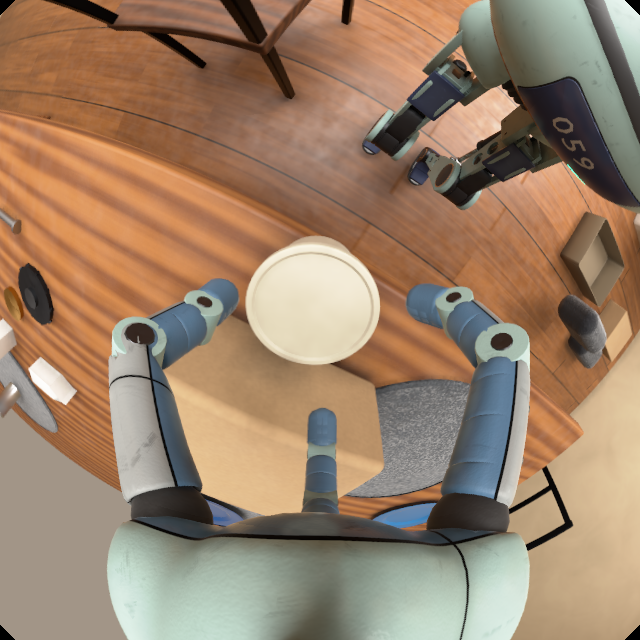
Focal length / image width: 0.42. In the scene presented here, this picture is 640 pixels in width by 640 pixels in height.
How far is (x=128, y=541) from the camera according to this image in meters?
0.025

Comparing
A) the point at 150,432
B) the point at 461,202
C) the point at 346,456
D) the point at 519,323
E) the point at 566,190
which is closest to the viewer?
the point at 150,432

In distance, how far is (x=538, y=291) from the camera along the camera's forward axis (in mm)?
1039

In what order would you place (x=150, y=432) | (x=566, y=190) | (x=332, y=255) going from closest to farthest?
1. (x=150, y=432)
2. (x=332, y=255)
3. (x=566, y=190)

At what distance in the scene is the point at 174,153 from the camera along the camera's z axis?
803 mm

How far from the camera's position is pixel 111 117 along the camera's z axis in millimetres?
676

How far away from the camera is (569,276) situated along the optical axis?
979 mm

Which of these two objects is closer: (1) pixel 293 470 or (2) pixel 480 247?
(1) pixel 293 470

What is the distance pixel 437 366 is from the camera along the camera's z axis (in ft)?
1.076

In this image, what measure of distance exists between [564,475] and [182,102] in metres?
3.526

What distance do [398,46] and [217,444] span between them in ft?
4.049

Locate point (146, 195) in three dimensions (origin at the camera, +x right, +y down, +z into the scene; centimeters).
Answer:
(-19.0, -13.6, 22.6)

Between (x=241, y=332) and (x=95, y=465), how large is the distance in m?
1.018

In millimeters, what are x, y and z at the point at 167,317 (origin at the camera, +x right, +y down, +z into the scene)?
(-51, -1, 78)

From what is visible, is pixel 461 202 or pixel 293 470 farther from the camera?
pixel 461 202

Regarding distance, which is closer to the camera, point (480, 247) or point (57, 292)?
point (57, 292)

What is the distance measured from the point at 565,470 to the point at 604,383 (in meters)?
0.848

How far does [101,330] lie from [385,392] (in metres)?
0.439

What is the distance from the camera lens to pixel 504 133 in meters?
0.311

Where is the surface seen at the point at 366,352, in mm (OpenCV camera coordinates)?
(56, 39, 318)

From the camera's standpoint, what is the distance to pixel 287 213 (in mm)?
938

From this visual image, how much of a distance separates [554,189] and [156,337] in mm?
1462

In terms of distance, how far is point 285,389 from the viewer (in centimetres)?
24.2
